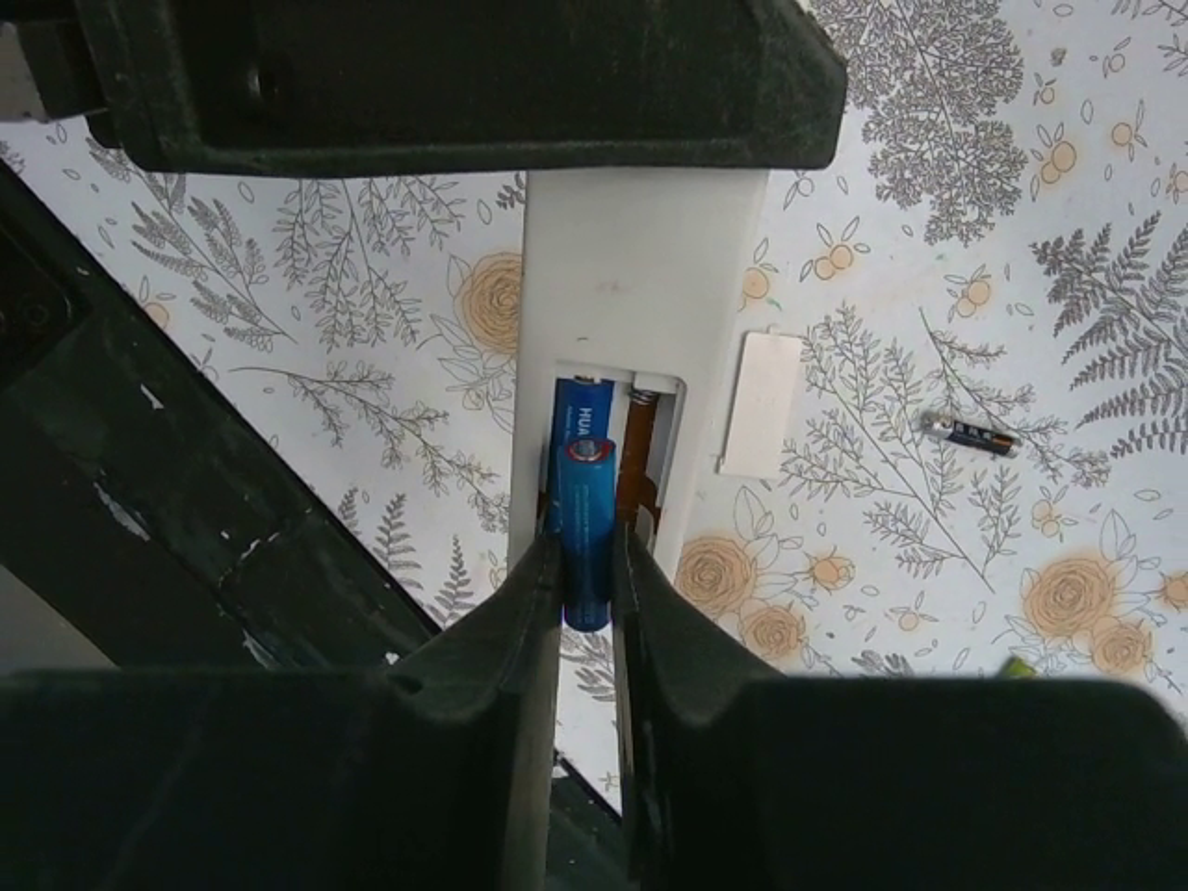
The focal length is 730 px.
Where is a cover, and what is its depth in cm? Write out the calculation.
Position in the image: (761, 405)
Opposite edges: (749, 475), (776, 333)
Size in pixels = √((776 − 749)² + (475 − 333)²) = 145 px
True size ≈ 6.1 cm
Distance = focal length × true size ÷ size in pixels = 730 × 6.1 ÷ 145 = 30.7 cm
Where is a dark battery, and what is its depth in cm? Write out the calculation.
Position in the image: (969, 433)
Opposite edges: (919, 420), (1012, 446)
Size in pixels = √((1012 − 919)² + (446 − 420)²) = 97 px
True size ≈ 4.2 cm
Distance = focal length × true size ÷ size in pixels = 730 × 4.2 ÷ 97 = 31.6 cm
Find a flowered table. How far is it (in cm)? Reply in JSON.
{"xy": [890, 225], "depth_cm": 29.1}
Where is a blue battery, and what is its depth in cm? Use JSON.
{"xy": [585, 502], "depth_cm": 13.4}
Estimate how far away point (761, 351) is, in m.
0.30
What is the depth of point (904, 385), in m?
0.31
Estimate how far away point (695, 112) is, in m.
0.09
